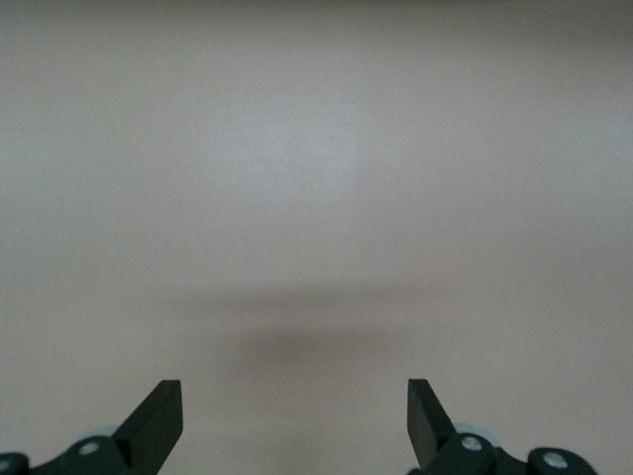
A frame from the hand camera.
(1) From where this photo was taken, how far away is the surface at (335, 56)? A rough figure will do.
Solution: It's 58 cm away.
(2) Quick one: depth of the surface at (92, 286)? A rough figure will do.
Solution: The depth is 60 cm.
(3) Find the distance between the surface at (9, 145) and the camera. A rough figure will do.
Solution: Somewhere near 57 cm.
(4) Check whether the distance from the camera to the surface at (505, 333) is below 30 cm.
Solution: no
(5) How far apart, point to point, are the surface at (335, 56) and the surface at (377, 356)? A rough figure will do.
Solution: That's roughly 47 cm.
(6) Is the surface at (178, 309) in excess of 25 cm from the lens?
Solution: yes
